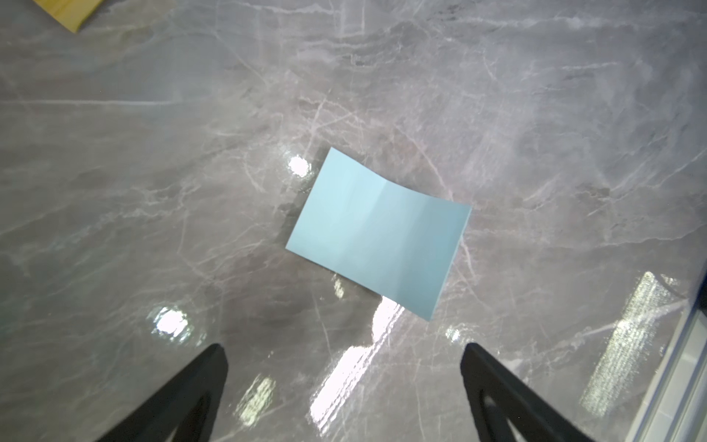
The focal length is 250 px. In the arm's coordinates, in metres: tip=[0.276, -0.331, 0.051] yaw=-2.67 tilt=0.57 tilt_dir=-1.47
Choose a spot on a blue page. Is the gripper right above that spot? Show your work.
Blue page: pixel (379, 232)
Spot straight below the gripper: (330, 323)
Offset right in the image ~ 0.024 m
Offset up in the image ~ 0.045 m
Image right, in the arm's axes = (cos(yaw), sin(yaw)) = (cos(-2.67), sin(-2.67)) = (-0.891, -0.454)
Image up, in the arm's axes = (-sin(yaw), cos(yaw)) = (0.454, -0.891)
Move = offset right * image right + offset up * image up = 0.024 * (-0.891, -0.454) + 0.045 * (0.454, -0.891) = (-0.001, -0.051) m
Goal = tip + move = (0.276, -0.331) + (-0.001, -0.051) = (0.275, -0.382) m
Distance to move = sqrt((-0.001)**2 + (-0.051)**2) = 0.051 m
Lined up (within 0.02 m)? 0.051 >= 0.02, so no
